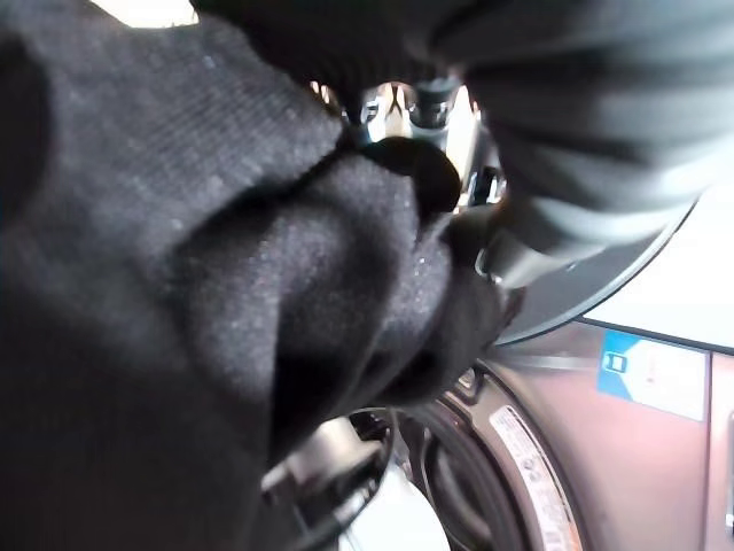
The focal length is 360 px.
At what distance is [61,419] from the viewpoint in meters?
0.048

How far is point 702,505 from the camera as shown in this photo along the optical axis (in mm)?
251

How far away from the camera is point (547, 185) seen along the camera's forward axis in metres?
0.067

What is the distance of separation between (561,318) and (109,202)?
29.2cm

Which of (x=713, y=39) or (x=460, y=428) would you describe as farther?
(x=460, y=428)

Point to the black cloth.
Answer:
(208, 288)

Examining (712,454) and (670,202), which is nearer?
(670,202)

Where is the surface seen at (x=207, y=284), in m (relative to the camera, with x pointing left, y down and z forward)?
(0.028, -0.002, 0.059)

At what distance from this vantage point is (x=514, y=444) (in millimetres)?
316

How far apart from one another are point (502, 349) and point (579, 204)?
286 millimetres

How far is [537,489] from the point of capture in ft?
0.988

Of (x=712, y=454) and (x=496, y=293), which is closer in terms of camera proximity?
(x=496, y=293)

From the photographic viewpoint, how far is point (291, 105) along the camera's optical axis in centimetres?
6.9

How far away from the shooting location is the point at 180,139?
0.058 metres

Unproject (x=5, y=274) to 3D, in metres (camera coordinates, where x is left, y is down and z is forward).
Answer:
(0.048, -0.003, 0.046)

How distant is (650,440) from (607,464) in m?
0.037

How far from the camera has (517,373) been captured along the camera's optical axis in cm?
32.6

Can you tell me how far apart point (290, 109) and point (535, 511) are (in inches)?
13.76
